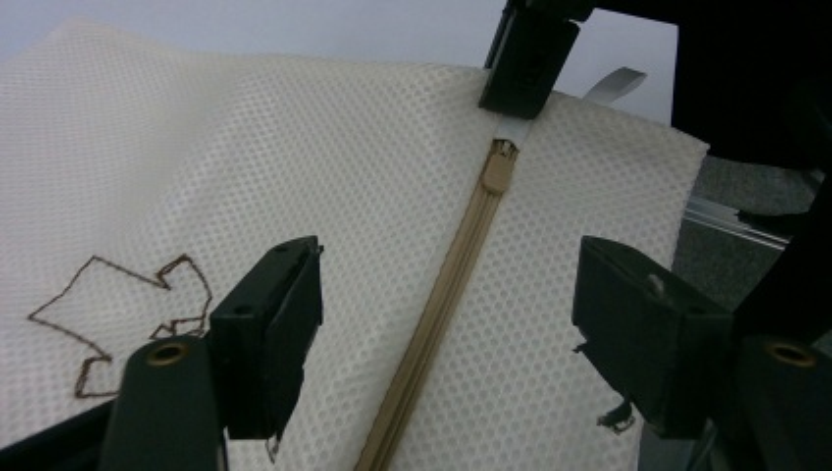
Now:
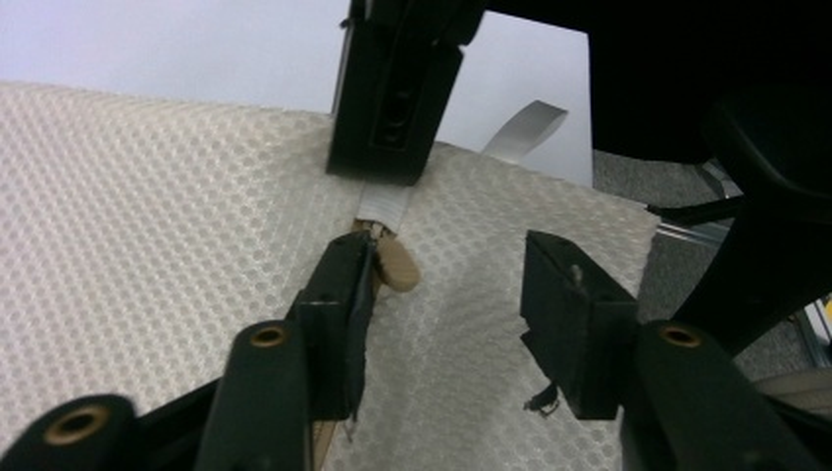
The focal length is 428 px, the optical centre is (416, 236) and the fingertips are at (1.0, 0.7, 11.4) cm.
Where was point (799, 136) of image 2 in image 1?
out of view
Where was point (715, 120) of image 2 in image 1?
[795, 100]
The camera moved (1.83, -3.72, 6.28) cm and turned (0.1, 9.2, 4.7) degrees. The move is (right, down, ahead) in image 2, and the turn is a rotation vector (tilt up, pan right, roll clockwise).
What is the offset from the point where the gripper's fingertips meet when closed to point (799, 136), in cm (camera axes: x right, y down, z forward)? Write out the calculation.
In image 1: out of view, so can't triangulate
Estimated depth ≈ 20.8 cm
Right of the camera ≈ 18.9 cm
Down from the camera ≈ -4.9 cm
From the fingertips = (right, down, depth) - fingertips = (18.9, -4.9, 20.8) - (1.0, 0.7, 11.4) = (17.9, -5.6, 9.4) cm
Between the fingers? no
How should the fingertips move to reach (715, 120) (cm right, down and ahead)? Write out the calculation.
In image 1: (795, 100)
Lens distortion: small
Without the rotation = (795, 100) rotated by (-0.1, -9.2, -4.7) degrees = (676, 92)
Disparity in x = 676 - 715 = -39 px
Pixels from centre = 676 - 416 = 260 px
Depth = (focal length · move right - pixels from centre · move ahead) / disparity = (428 · 1.83 - 260 · 6.28) / (-39) = (783.24 - 1632.8) / (-39) = -849.56 / (-39) = 21.8 cm
Right of the camera ≈ 15.5 cm
Down from the camera ≈ -5.9 cm
From the fingertips = (right, down, depth) - fingertips = (15.5, -5.9, 21.8) - (1.0, 0.7, 11.4) = (14.5, -6.6, 10.4) cm
Between the fingers? no
